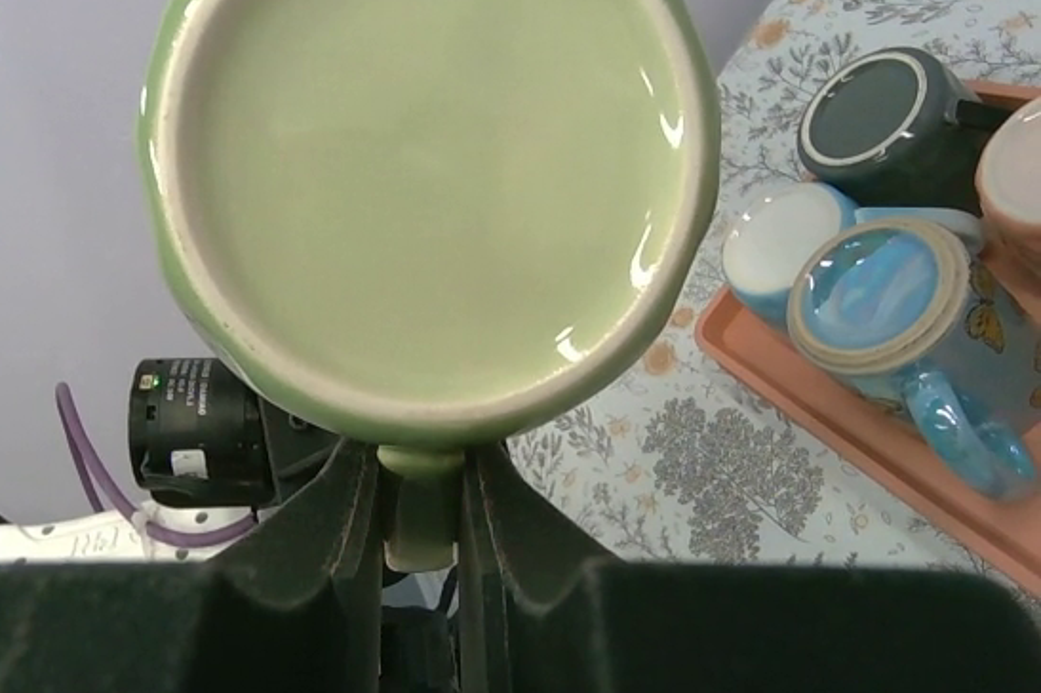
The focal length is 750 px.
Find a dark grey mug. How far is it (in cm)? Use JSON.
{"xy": [895, 130], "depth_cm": 40.3}
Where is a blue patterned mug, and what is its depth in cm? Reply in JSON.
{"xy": [895, 311], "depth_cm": 33.7}
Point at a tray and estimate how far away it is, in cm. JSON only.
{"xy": [1000, 530], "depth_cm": 36.9}
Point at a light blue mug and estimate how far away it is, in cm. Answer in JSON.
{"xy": [785, 225], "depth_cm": 43.3}
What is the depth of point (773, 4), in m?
0.669
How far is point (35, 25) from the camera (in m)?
0.562
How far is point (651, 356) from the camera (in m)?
0.627
